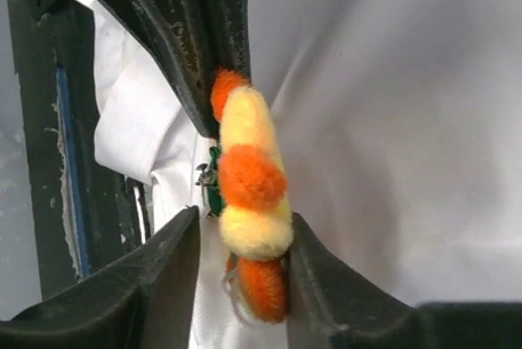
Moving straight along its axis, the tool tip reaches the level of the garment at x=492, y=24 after 5 centimeters.
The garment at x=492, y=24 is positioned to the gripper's right.
